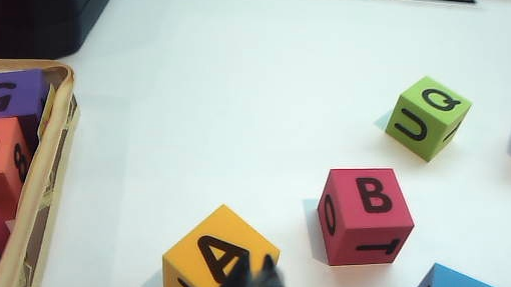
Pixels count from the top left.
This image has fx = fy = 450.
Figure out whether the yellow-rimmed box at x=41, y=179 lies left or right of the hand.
left
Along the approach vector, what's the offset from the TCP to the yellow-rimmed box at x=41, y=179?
about 6.4 inches
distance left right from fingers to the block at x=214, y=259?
left by 1.6 inches
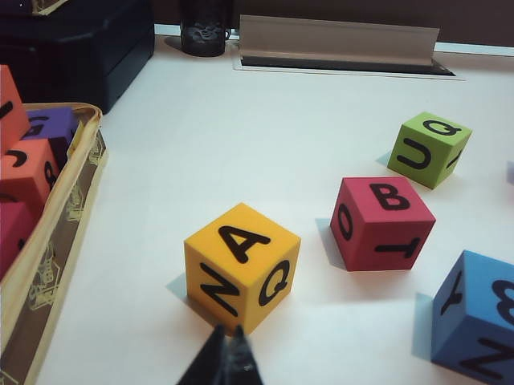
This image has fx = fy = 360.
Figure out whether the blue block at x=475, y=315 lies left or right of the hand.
right
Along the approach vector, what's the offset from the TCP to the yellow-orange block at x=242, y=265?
about 3.5 inches
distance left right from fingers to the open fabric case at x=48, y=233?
left by 4.5 inches
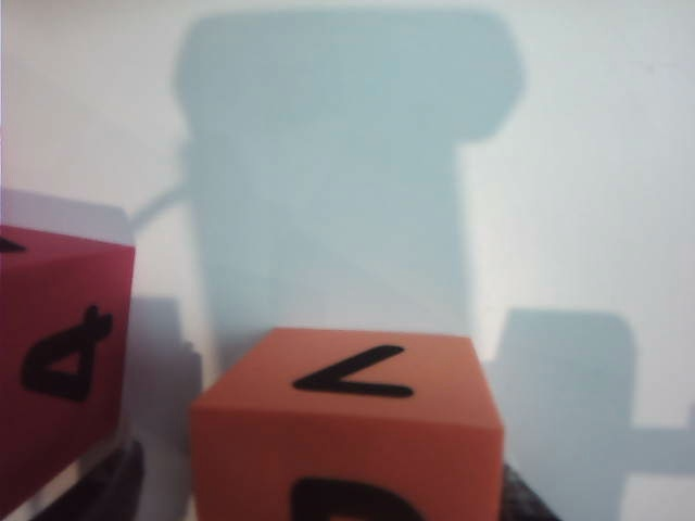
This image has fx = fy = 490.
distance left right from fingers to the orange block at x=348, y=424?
right by 0.3 inches
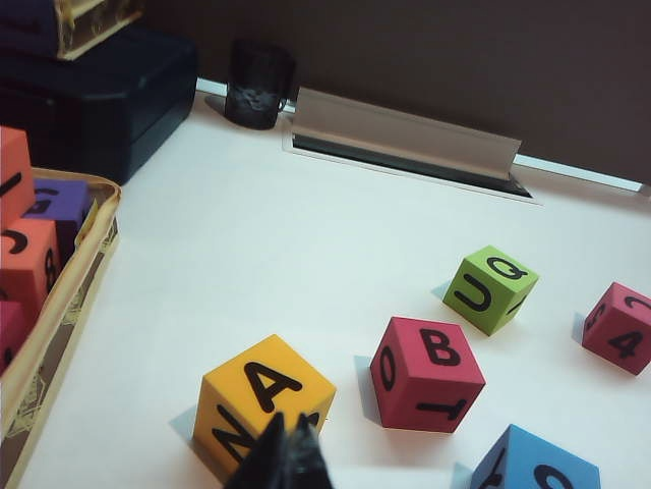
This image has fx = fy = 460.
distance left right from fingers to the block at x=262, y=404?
left by 1.0 inches
